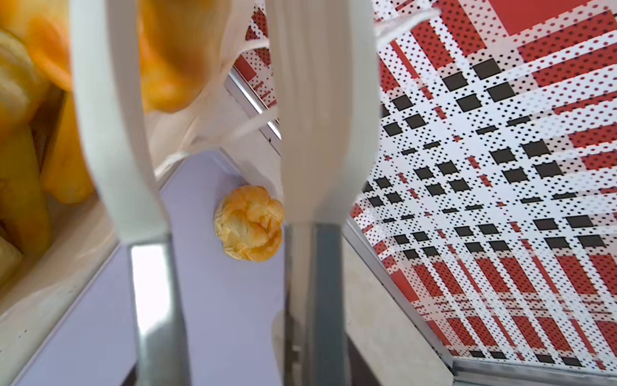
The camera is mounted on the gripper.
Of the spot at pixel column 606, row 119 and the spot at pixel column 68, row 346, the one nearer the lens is the spot at pixel column 68, row 346.
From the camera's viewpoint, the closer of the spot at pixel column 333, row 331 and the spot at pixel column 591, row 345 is the spot at pixel column 333, row 331.
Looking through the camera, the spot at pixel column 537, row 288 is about 61.1 cm away.
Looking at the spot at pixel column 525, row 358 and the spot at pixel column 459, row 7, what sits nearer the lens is the spot at pixel column 459, row 7.
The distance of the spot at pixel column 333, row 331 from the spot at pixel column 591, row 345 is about 70.9 cm.
